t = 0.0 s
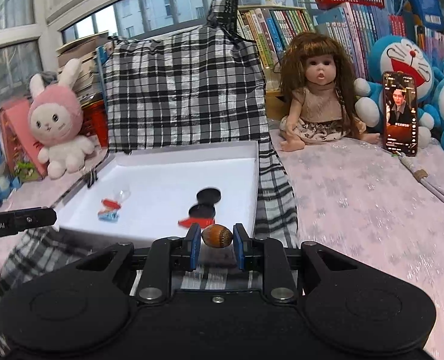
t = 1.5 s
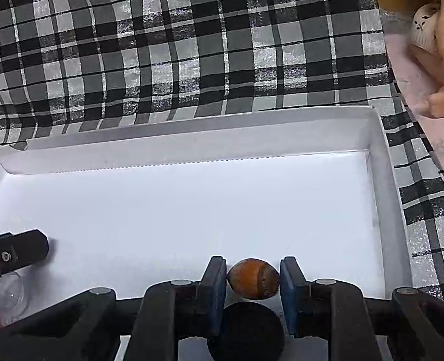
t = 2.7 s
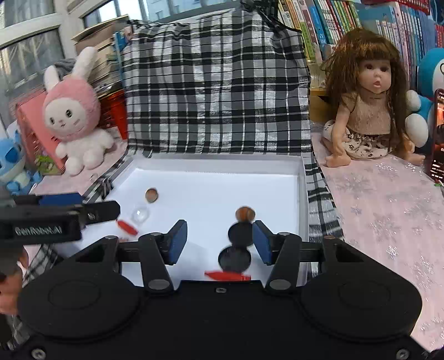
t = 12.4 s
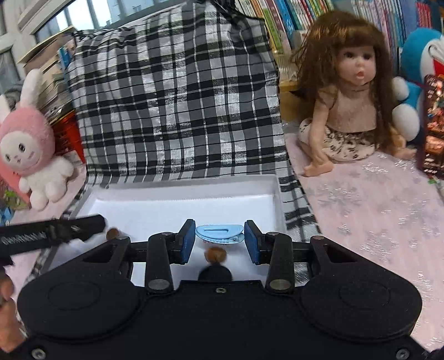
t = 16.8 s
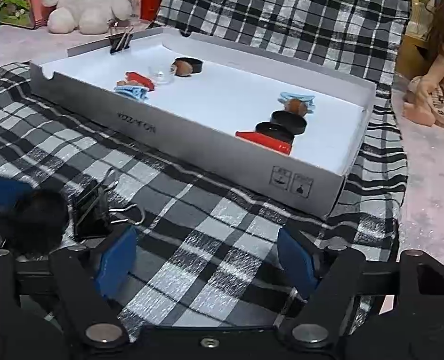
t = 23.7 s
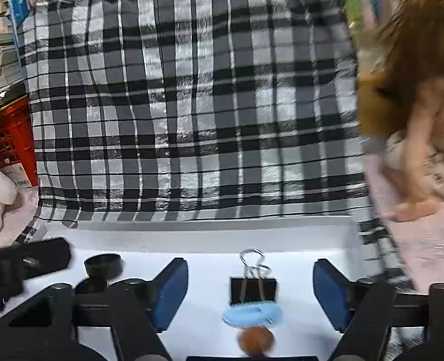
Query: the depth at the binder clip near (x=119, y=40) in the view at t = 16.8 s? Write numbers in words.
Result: thirty-eight centimetres
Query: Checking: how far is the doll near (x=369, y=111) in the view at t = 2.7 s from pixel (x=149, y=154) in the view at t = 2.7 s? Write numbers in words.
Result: thirty-nine centimetres
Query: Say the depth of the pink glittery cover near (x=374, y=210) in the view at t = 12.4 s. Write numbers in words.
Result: twenty centimetres
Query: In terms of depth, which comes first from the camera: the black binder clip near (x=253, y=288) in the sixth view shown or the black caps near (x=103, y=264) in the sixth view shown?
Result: the black binder clip
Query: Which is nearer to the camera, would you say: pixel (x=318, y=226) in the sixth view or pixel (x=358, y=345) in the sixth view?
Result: pixel (x=358, y=345) in the sixth view
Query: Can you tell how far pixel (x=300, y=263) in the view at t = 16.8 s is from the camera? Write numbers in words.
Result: twelve centimetres
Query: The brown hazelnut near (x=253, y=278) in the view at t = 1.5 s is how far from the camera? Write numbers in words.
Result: fifteen centimetres
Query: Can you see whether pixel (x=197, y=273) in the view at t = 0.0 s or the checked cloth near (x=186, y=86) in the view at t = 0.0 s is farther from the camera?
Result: the checked cloth near (x=186, y=86) in the view at t = 0.0 s
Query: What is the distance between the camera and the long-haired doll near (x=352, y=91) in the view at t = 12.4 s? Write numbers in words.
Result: twenty-three centimetres
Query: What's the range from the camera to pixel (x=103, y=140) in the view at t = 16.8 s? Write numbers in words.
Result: twenty-five centimetres
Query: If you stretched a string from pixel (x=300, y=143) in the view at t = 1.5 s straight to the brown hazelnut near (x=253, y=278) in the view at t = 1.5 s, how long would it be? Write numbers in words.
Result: nine centimetres
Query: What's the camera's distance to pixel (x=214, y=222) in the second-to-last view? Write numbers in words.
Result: twenty centimetres
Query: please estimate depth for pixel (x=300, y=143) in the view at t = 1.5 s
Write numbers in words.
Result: twenty-one centimetres
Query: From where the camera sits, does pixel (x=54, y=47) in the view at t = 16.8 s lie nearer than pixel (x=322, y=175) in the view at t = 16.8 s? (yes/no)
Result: no
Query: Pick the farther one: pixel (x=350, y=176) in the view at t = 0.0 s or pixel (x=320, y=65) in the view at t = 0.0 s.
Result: pixel (x=320, y=65) in the view at t = 0.0 s
